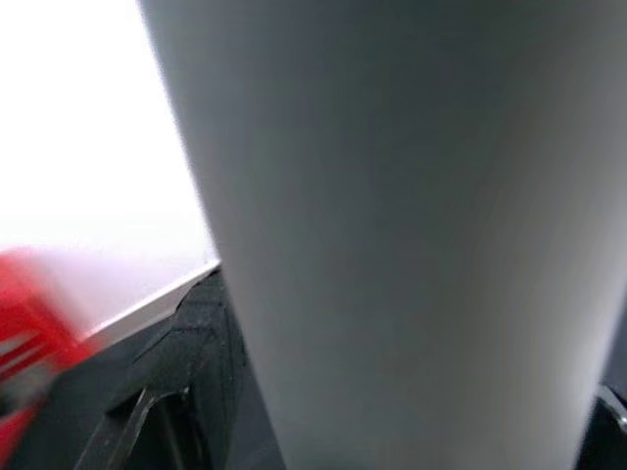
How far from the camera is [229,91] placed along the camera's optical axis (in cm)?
3.8

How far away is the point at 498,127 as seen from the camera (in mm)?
39

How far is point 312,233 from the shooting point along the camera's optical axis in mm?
43

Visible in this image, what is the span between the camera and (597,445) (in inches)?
2.38

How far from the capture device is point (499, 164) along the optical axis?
40 mm

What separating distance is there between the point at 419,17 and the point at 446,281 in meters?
0.027

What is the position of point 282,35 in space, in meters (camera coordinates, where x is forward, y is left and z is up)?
(0.034, 0.003, 0.017)

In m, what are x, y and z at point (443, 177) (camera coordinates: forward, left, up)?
(0.040, -0.013, 0.005)

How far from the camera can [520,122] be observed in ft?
0.128

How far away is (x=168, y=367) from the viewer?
0.201ft

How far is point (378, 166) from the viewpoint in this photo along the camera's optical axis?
1.54 inches

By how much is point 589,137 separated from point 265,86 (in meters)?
0.033

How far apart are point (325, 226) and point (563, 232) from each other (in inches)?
1.06

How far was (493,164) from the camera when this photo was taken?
0.040 meters

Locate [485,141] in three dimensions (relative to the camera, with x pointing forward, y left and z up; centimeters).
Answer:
(3.9, -1.7, 0.9)
